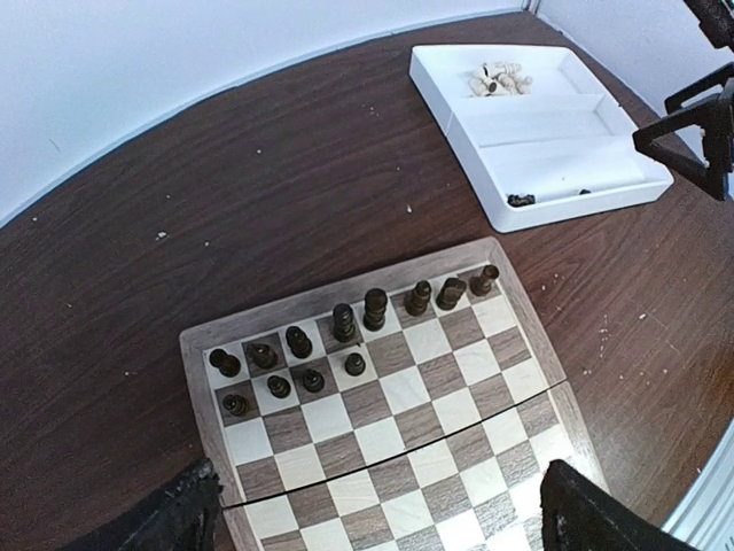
For this photo, is the point at [610, 98] or the point at [48, 348] closer to the camera?
=> The point at [48, 348]
What distance is the point at [656, 63] from the camera at in millimetres?
=> 488 mm
How far off is the point at [554, 80] from whoever took this picture in millimetres?
=> 488 mm
Which is at less depth: the point at [564, 129] or the point at [157, 253]?
=> The point at [157, 253]
